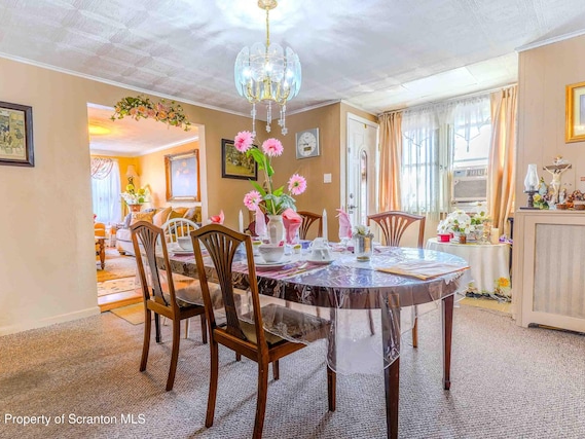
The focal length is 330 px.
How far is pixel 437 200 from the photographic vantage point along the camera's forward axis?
4.20 metres

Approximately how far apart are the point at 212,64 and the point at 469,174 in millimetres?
3161

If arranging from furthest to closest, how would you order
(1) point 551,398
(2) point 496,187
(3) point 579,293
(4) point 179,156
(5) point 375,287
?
(4) point 179,156 → (2) point 496,187 → (3) point 579,293 → (1) point 551,398 → (5) point 375,287

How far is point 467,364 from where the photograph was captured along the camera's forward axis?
6.57 feet

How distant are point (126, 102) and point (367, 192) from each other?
10.0 ft

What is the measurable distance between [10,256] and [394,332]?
298cm

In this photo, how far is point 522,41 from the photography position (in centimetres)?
252

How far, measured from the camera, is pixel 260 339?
134 cm

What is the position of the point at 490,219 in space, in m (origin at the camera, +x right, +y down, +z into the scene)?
(2.14, 0.00, 3.54)

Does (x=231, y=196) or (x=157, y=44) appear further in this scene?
(x=231, y=196)

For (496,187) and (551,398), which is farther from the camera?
(496,187)

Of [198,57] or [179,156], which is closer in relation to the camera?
[198,57]

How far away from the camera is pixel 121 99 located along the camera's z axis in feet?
10.5

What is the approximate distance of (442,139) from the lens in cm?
412

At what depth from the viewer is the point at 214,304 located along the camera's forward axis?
1950 millimetres

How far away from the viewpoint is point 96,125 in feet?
16.4

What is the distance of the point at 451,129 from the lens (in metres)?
4.06

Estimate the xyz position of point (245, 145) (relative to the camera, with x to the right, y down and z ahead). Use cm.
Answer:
(-25, -40, 176)

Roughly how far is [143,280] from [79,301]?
1.42 m

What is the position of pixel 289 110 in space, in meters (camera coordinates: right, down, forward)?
(-0.04, -1.42, 4.27)

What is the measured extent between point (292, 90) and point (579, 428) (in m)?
2.34

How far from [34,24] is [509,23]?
125 inches

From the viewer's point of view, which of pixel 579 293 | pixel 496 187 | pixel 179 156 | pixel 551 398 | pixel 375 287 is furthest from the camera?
pixel 179 156
